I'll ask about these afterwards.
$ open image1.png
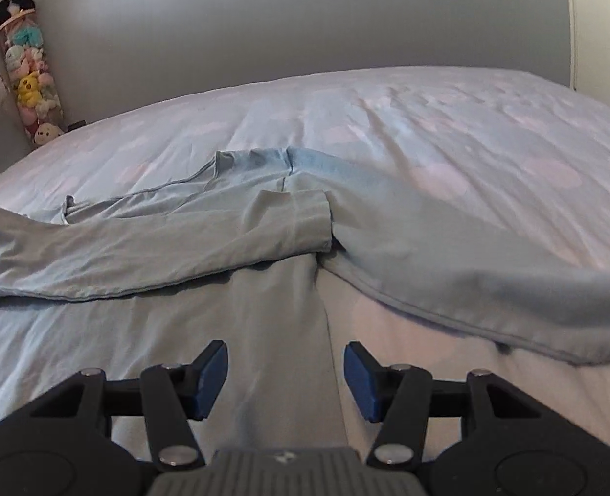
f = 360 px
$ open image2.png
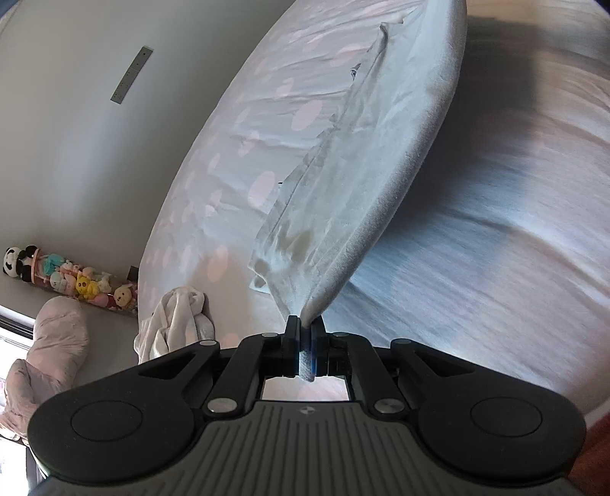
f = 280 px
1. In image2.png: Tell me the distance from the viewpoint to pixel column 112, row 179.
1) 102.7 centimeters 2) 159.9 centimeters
2)
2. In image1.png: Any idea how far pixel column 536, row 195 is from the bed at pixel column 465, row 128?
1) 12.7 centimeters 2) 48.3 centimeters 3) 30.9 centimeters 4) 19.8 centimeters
4)
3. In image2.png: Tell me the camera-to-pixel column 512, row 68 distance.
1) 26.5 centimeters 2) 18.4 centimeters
2)
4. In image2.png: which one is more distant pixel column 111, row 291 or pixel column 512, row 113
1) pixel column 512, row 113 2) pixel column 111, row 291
2)
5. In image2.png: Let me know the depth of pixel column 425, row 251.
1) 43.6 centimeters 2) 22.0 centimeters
2)
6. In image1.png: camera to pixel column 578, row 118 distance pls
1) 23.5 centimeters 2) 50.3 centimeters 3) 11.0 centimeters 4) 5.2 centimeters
2)
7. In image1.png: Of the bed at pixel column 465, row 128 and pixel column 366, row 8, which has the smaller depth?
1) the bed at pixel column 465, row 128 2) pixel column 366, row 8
1)
